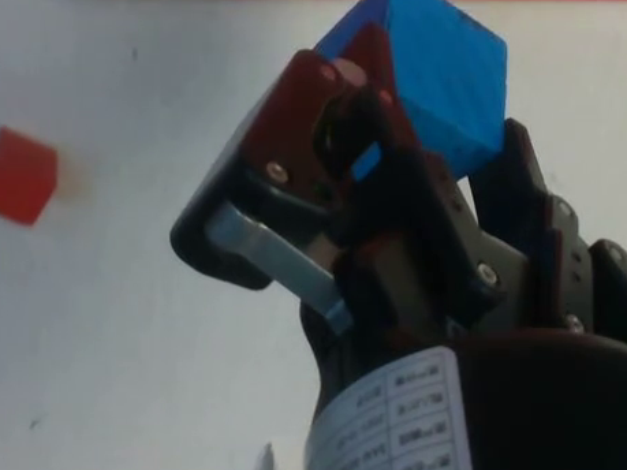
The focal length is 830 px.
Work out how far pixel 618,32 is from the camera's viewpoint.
440 mm
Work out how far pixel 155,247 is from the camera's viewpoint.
455 mm
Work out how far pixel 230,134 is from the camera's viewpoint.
423 mm
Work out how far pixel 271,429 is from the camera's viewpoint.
567 mm
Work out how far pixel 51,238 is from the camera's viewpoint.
436 mm
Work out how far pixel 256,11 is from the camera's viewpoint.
387 mm
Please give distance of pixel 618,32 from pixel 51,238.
317 mm
